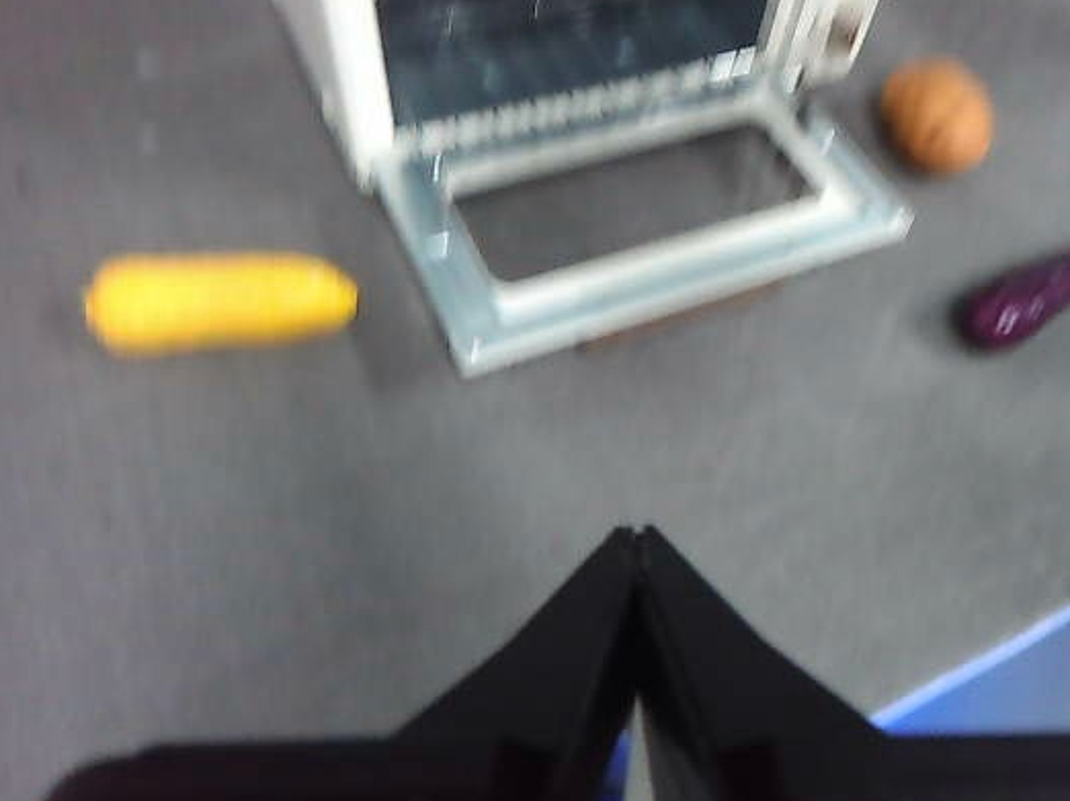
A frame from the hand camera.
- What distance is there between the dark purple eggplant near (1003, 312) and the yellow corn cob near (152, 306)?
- approx. 47.7 centimeters
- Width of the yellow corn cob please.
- approx. 4.9 centimeters
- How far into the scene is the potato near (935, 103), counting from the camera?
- approx. 62.0 centimeters
